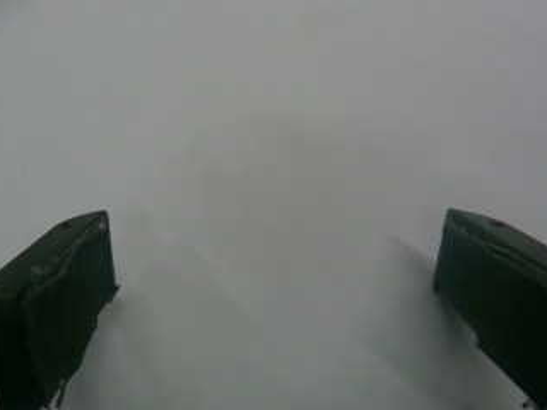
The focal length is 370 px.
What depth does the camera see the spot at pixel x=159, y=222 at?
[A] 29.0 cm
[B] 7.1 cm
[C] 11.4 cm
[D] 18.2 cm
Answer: C
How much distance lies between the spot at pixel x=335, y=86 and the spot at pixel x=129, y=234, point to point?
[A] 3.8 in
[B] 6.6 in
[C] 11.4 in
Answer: A
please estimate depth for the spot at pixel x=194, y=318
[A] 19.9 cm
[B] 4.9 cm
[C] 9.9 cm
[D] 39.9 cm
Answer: C
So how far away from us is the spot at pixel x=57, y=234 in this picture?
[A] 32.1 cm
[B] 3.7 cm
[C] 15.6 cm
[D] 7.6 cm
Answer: D
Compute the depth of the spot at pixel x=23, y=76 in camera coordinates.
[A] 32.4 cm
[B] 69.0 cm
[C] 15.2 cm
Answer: C
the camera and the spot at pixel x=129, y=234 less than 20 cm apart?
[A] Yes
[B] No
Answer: A
